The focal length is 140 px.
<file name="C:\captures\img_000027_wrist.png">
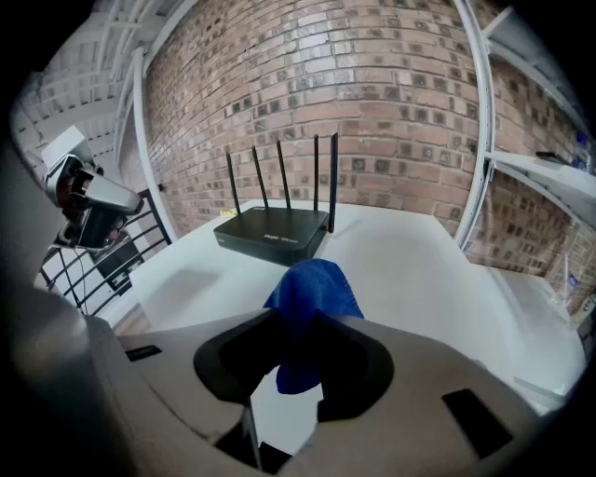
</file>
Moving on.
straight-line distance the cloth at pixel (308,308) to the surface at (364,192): 51 cm
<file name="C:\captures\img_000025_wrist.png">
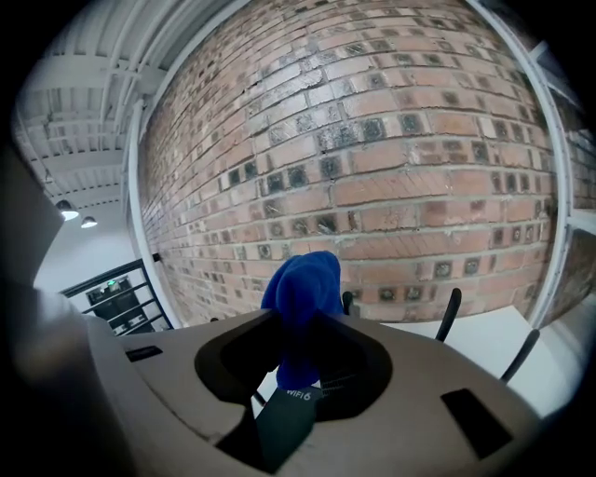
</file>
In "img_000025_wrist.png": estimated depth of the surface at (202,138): 44 cm
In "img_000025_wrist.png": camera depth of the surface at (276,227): 38 cm
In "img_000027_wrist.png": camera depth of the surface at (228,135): 58 cm
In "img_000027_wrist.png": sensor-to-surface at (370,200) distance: 49 cm
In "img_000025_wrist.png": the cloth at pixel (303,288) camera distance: 9 cm
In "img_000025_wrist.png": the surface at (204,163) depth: 46 cm
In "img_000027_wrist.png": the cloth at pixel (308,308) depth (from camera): 9 cm
